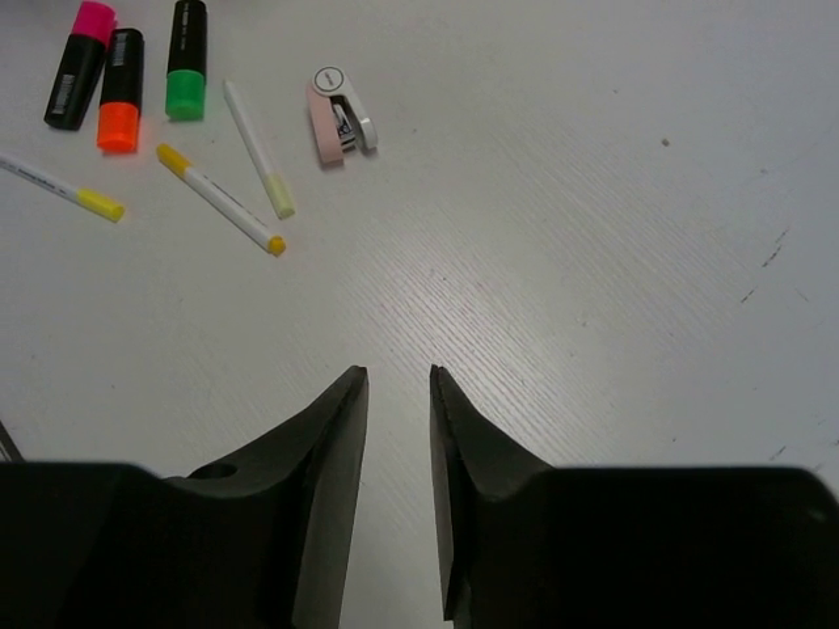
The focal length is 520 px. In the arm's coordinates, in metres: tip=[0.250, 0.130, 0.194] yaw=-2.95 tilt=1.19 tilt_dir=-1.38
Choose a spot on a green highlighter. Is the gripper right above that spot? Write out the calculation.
Green highlighter: pixel (188, 46)
Where the gripper would land: (409, 433)
Offset right in the image ~ -0.171 m
Offset up in the image ~ 0.285 m
Image right, in the arm's axes = (cos(yaw), sin(yaw)) = (cos(-2.95), sin(-2.95)) = (-0.982, -0.190)
Image up, in the arm's axes = (-sin(yaw), cos(yaw)) = (0.190, -0.982)
Move = offset right * image right + offset up * image up = -0.171 * (-0.982, -0.190) + 0.285 * (0.190, -0.982) = (0.222, -0.247) m
Target = tip + move = (0.250, 0.130) + (0.222, -0.247) = (0.472, -0.117) m
Length of the move = sqrt(0.222**2 + (-0.247)**2) = 0.332 m
Lined up (within 0.02 m)? 0.332 >= 0.02, so no
